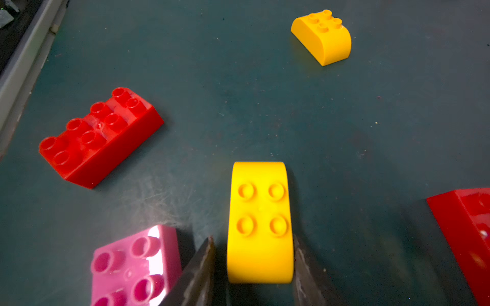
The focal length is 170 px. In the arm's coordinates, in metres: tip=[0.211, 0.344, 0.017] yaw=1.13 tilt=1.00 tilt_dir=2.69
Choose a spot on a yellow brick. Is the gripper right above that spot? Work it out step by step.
Yellow brick: at (259, 206)
Spot straight below the gripper: (249, 248)
Gap right in the picture ≈ 0.006 m
Gap up in the picture ≈ 0.018 m
Picture right, in the arm's axes = (cos(yaw), sin(yaw)) = (cos(1.13), sin(1.13)) = (0.427, 0.904)
Picture up, in the arm's axes = (-sin(yaw), cos(yaw)) = (-0.904, 0.427)
Move = gap right × picture right + gap up × picture up = 0.006 × (0.427, 0.904) + 0.018 × (-0.904, 0.427) = (-0.014, 0.013) m
Target = tip + move = (0.211, 0.344) + (-0.014, 0.013) = (0.197, 0.357) m
Length of the move = √((-0.014)² + 0.013²) = 0.019 m
Lined up (within 0.02 m)? 0.019 < 0.02, so yes
